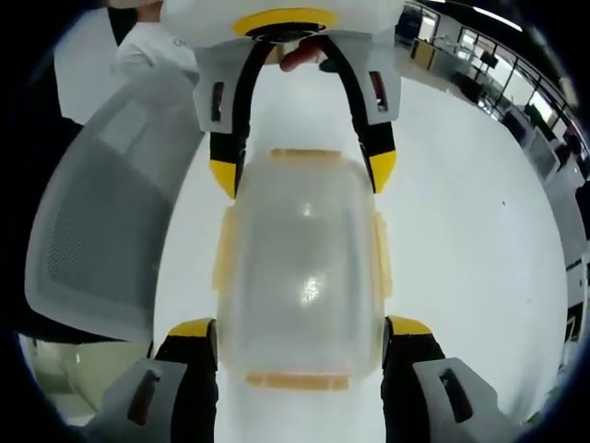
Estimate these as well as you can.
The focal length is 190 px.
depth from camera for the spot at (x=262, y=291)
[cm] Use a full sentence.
The depth of the spot at (x=262, y=291) is 13.3 cm.

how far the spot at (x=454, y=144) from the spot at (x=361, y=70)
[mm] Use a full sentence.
The spot at (x=361, y=70) lies at a distance from the spot at (x=454, y=144) of about 380 mm.

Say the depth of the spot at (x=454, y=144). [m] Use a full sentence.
From the lens, the spot at (x=454, y=144) is about 0.288 m away.

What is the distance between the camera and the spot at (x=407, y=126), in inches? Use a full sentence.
The spot at (x=407, y=126) appears at a camera distance of 11.7 in.

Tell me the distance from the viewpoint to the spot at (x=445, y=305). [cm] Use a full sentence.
The camera is separated from the spot at (x=445, y=305) by 16.6 cm.

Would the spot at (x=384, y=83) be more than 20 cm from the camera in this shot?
no

